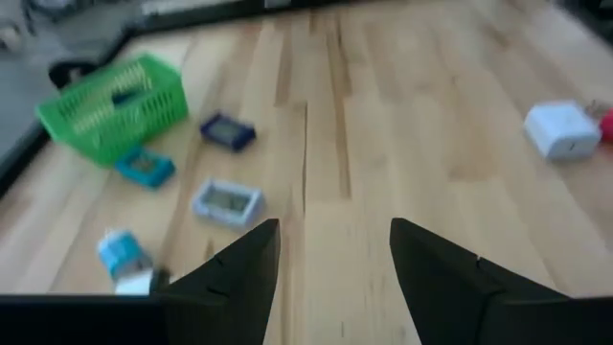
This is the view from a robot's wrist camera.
(1) Does the green basket seen at (102, 127) appear somewhere other than right of the photo's centre?
Solution: yes
(2) If you faced the camera, which of your ears, right or left, would be farther from the green basket seen at (102, 127)?
Solution: left
